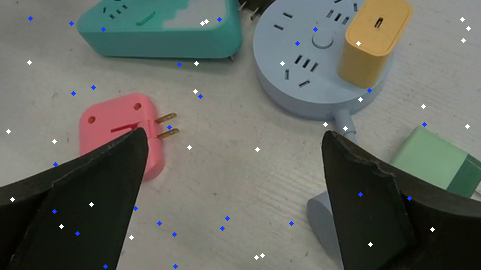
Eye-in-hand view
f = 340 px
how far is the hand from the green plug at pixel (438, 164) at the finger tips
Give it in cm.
~13 centimetres

